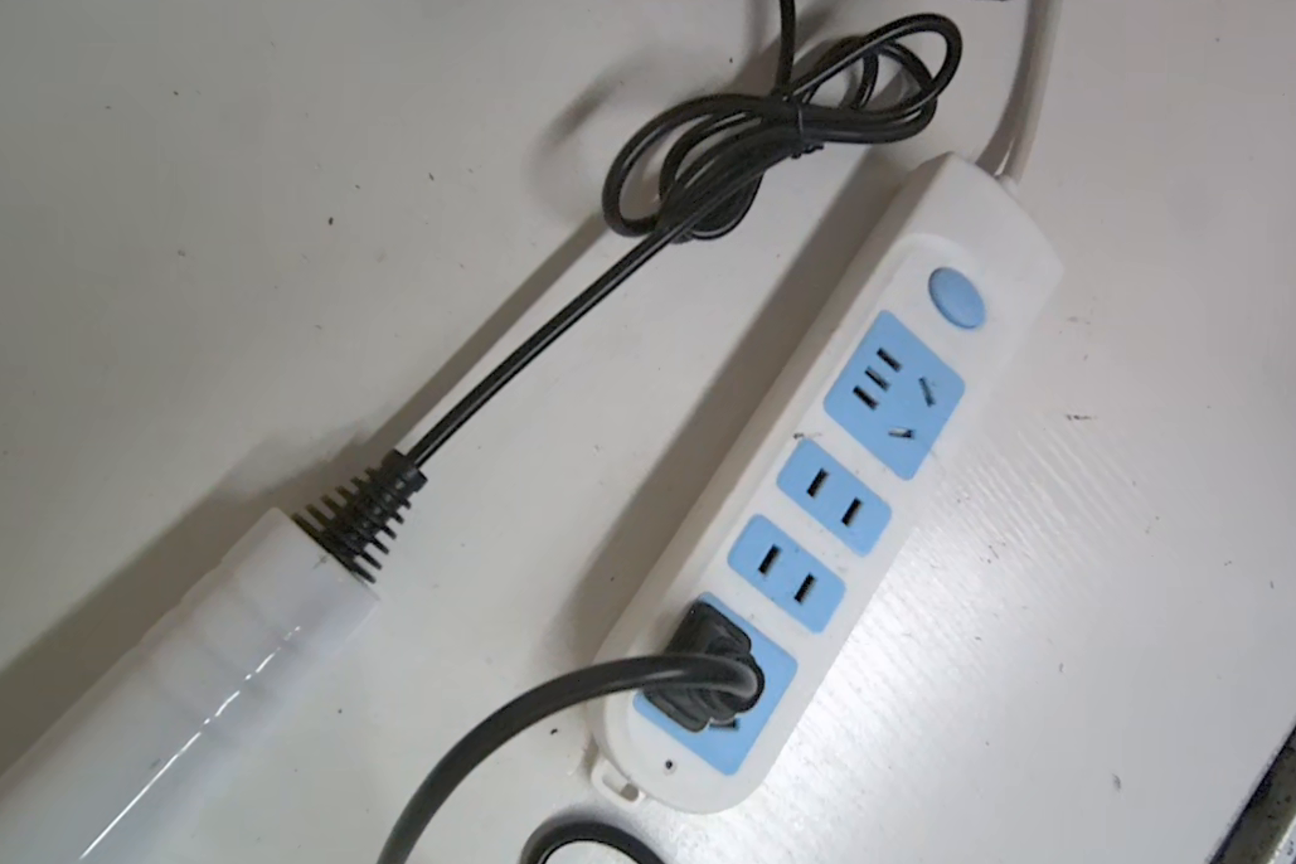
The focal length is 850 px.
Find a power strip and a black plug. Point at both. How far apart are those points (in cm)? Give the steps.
Power strip: at (811, 504), depth ≈ 22.7 cm
Black plug: at (702, 709), depth ≈ 20.7 cm
Difference in the image plane ≈ 5.5 cm
Depth difference = 22.7 - 20.7 = 2.0 cm
Straight-line distance = √(difference in the image plane² + depth difference²) = √(5.5² + 2.0²) = 5.9 cm
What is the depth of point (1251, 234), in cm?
31.3
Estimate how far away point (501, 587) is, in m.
0.229
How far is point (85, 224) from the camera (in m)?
0.202
